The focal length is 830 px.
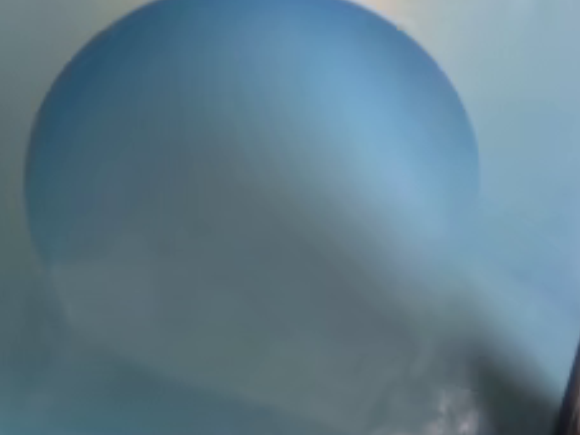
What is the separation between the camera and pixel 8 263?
0.246ft

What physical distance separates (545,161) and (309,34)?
0.024m

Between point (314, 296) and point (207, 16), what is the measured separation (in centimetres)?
2.8

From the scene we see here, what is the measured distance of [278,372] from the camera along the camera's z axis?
0.082 m

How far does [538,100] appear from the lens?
7.1 cm

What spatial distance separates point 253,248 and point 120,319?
0.015m

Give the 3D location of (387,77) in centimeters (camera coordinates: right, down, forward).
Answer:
(0.8, -1.2, 6.9)

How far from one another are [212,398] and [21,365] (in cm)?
1.9

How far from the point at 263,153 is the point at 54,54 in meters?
0.020

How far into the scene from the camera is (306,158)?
7.2 cm

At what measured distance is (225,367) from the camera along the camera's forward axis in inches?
3.21

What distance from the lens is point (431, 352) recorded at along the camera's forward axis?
0.270ft

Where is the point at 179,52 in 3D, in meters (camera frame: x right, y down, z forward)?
(-0.009, -0.014, 0.067)

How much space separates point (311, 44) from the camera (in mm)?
67

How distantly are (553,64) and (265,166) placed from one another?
0.026 metres

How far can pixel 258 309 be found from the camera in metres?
0.079

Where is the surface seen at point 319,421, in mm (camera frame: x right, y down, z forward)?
(3, 20, 85)

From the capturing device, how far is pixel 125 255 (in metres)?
0.076
